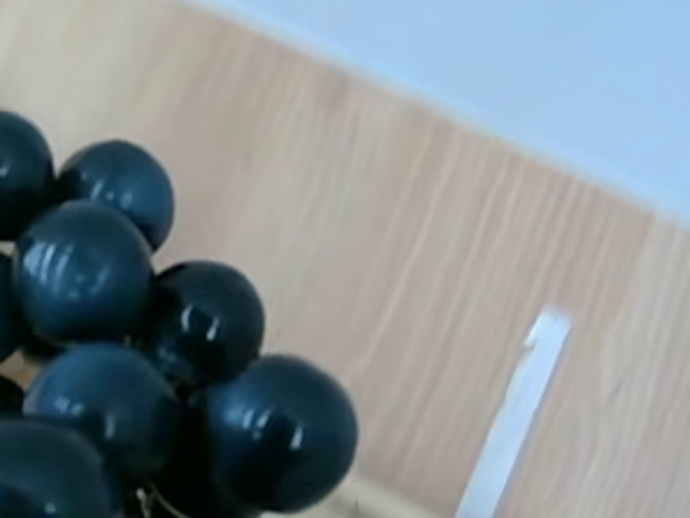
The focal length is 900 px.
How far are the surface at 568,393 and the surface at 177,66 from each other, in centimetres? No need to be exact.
around 19 cm

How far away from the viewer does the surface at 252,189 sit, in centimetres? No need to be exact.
around 35 cm

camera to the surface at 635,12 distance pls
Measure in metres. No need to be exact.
around 0.37 m

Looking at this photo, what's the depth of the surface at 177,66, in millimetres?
around 363 mm

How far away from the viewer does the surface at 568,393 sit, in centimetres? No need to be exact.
around 34 cm

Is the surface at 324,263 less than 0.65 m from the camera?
yes

